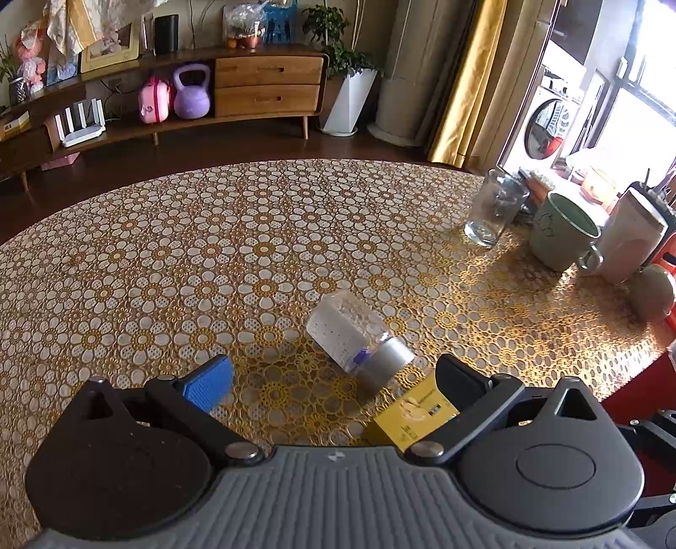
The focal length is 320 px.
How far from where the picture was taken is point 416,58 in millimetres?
1274

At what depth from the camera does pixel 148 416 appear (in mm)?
79

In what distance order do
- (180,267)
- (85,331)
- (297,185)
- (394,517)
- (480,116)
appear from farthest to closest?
1. (480,116)
2. (297,185)
3. (180,267)
4. (85,331)
5. (394,517)

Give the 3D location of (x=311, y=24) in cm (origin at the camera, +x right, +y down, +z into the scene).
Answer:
(-12.3, -128.7, 119.5)

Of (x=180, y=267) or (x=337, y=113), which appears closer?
(x=180, y=267)

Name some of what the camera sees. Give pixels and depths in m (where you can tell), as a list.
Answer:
- purple kettlebell (191, 93): 1.106 m
- low wooden sideboard (265, 85): 1.208 m
- glass (494, 206)
- washing machine (550, 121): 1.489 m
- white router (83, 121)
- pale tumbler (628, 240)

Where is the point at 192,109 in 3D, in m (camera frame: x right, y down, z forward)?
(-0.636, -0.764, 1.155)

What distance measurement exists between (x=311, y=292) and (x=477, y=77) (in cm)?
154.9

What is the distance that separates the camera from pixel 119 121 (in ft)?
3.820

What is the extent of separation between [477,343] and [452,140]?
59.64 inches

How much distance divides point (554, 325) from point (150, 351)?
37.6 centimetres

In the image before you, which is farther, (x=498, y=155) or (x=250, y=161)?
(x=498, y=155)

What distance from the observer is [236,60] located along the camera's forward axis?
106.8cm

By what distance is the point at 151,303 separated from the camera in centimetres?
22.4

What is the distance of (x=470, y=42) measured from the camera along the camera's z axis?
41.33 inches

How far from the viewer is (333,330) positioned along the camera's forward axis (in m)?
0.199

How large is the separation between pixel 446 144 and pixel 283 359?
5.194 ft

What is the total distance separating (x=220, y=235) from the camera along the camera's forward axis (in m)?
0.286
